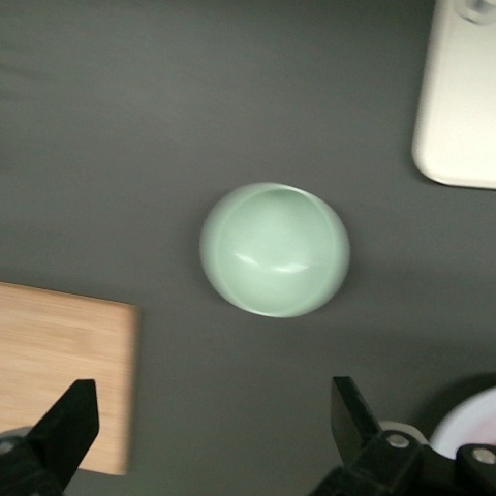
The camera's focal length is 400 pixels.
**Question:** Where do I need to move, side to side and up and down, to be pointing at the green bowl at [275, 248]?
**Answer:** Right 1.9 in, up 1.7 in

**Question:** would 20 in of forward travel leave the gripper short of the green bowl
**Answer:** No

